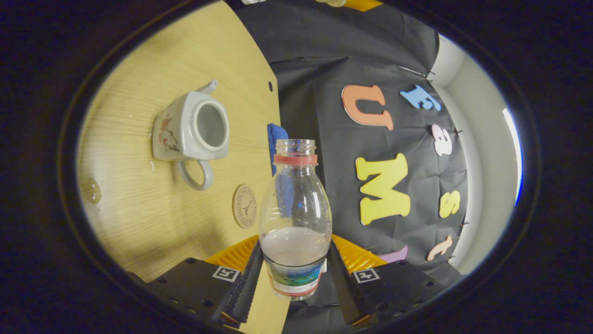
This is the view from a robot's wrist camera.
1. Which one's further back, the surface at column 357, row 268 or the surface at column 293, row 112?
The surface at column 293, row 112.
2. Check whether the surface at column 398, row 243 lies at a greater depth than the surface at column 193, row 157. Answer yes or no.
Yes.
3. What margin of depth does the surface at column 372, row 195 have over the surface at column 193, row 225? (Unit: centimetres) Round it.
Roughly 50 cm.
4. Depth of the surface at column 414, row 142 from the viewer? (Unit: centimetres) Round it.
Roughly 64 cm.
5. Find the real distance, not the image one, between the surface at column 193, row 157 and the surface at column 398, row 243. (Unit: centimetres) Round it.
Roughly 87 cm.
